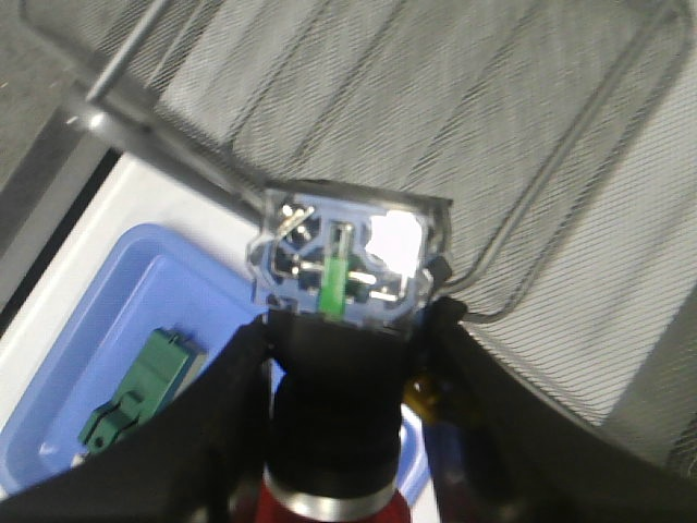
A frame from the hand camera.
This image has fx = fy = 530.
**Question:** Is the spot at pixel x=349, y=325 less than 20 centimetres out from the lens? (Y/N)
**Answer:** Y

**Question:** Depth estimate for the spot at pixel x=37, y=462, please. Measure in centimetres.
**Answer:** 47.0 centimetres

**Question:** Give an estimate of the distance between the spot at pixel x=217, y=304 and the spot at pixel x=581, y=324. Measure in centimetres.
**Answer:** 29.3 centimetres

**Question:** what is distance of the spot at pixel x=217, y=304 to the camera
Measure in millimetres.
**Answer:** 465 millimetres

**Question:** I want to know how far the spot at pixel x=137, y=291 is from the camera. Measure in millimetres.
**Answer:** 486 millimetres

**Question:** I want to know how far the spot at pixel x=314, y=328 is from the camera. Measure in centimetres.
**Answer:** 10.6 centimetres

